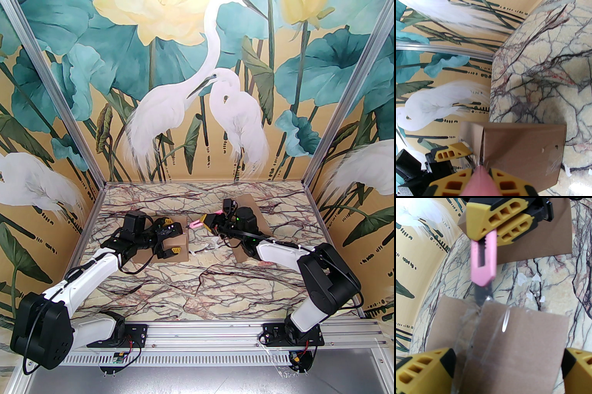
Fingertips to the pink box cutter near 486,261, what's the distance?
[a] 7.7 cm [b] 11.8 cm
a
